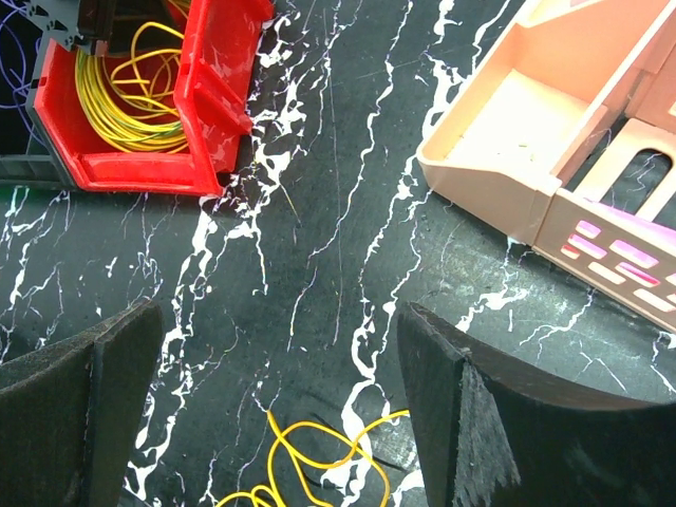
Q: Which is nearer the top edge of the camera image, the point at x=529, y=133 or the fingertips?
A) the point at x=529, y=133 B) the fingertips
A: A
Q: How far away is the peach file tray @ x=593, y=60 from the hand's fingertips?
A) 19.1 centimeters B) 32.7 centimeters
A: A
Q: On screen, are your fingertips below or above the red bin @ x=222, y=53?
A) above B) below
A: B
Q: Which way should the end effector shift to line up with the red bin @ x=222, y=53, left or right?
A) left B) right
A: A
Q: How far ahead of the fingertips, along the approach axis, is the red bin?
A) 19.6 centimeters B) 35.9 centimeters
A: A
